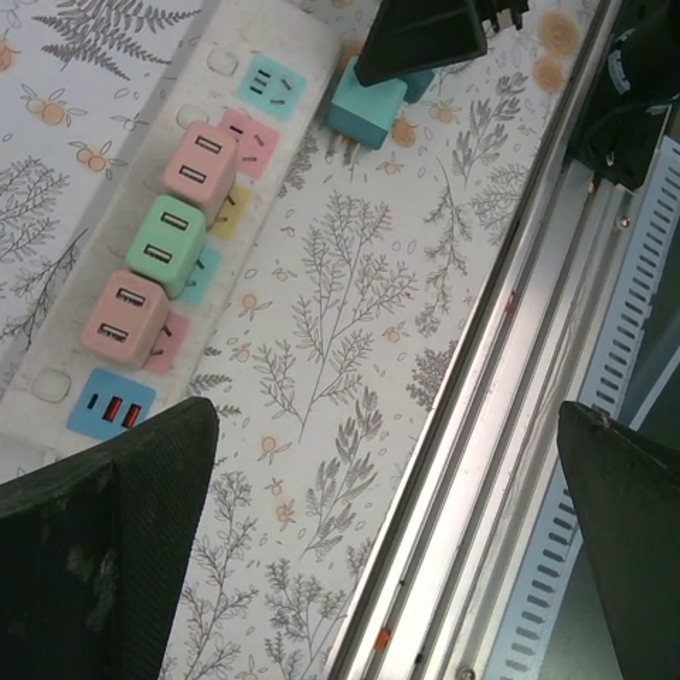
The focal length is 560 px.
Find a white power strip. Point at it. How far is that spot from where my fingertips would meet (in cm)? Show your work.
Where the fingertips would meet: at (384, 411), depth ≈ 14.9 cm
White power strip: at (65, 388), depth ≈ 28.2 cm
Forward = object depth - fingertip depth = 28.2 - 14.9 = 13.3 cm
Right of the fingertips ≈ -16.2 cm
Down from the fingertips ≈ 0.6 cm
Total distance = √(forward² + right² + down²) = √(13.3² + (-16.2)² + 0.6²) = 21.0 cm
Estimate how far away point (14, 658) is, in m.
0.073
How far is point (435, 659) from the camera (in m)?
0.354
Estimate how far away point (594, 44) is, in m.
0.458
